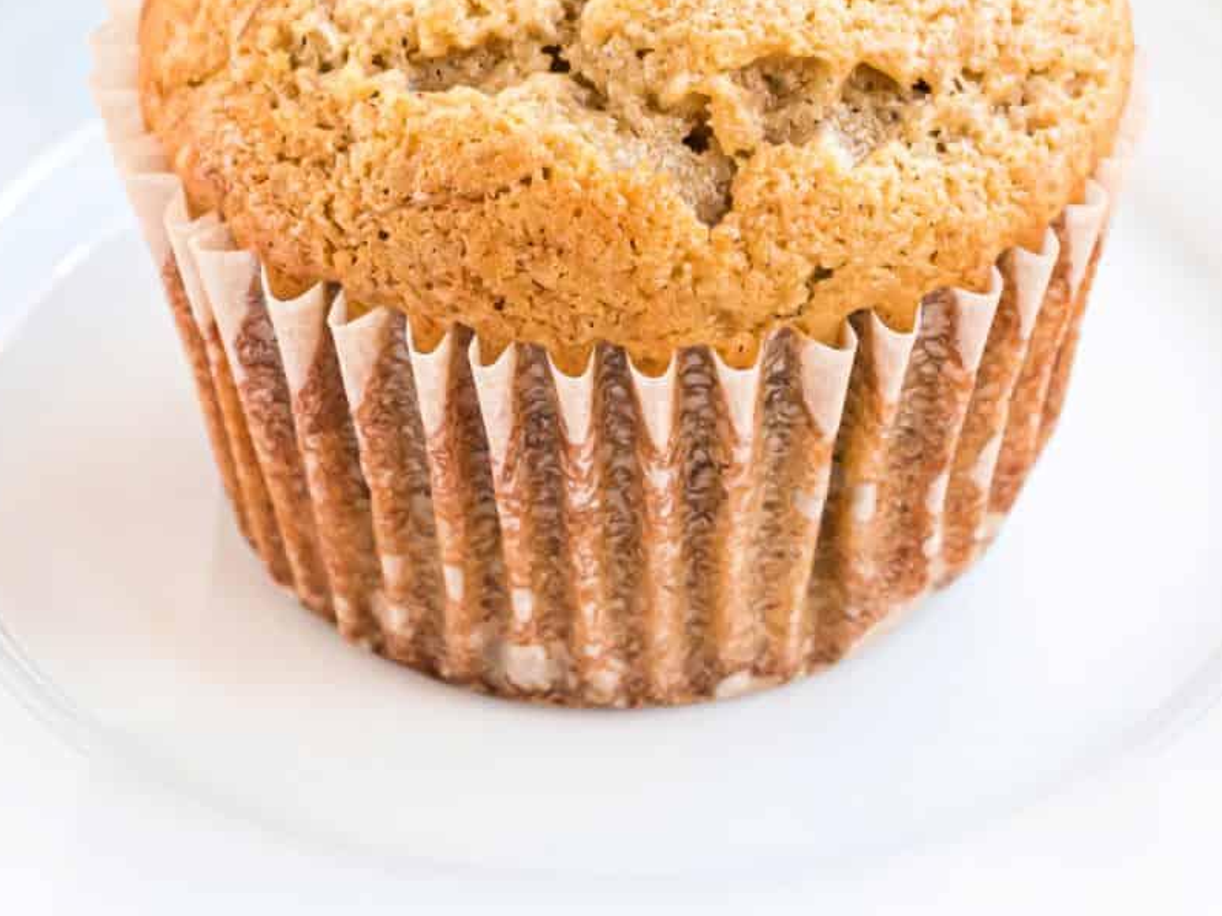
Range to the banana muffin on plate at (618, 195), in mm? 304 millimetres
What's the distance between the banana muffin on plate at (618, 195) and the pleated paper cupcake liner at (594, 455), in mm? 19 millimetres
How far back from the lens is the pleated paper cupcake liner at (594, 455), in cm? 31.1 centimetres
